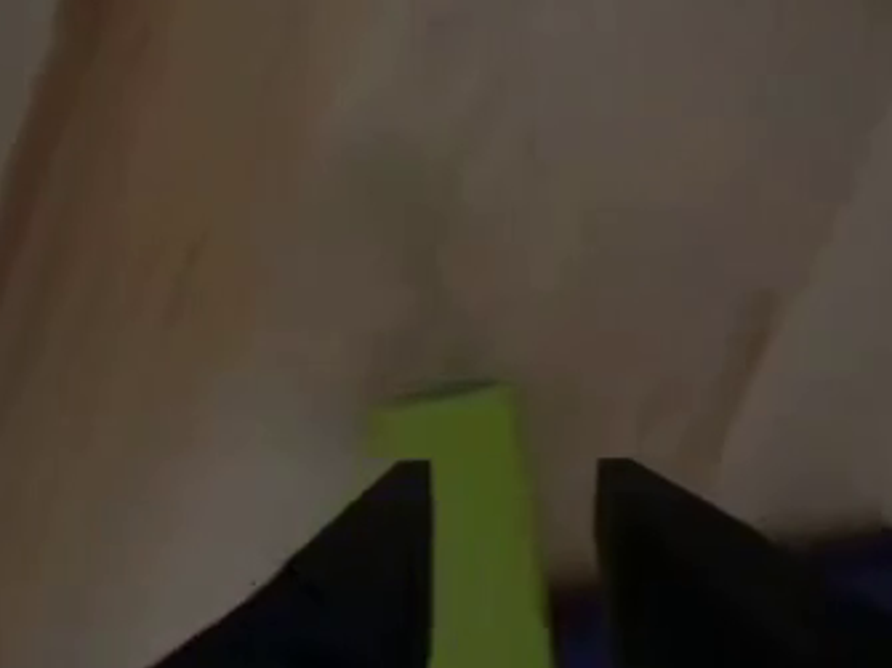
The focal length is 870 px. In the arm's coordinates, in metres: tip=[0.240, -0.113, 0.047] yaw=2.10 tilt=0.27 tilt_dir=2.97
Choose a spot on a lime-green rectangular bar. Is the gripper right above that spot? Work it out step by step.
Lime-green rectangular bar: pixel (469, 578)
Spot straight below the gripper: (457, 434)
Error right in the image ≈ 0.003 m
Error up in the image ≈ -0.027 m
Image right, in the arm's axes = (cos(yaw), sin(yaw)) = (cos(2.10), sin(2.10)) = (-0.505, 0.863)
Image up, in the arm's axes = (-sin(yaw), cos(yaw)) = (-0.863, -0.505)
Move = error right * image right + error up * image up = 0.003 * (-0.505, 0.863) + (-0.027) * (-0.863, -0.505) = (0.022, 0.016) m
Goal = tip + move = (0.240, -0.113) + (0.022, 0.016) = (0.262, -0.097) m
Length of the move = sqrt(0.022^2 + 0.016^2) = 0.027 m
Lined up (within 0.02 m)? 0.027 >= 0.02, so no
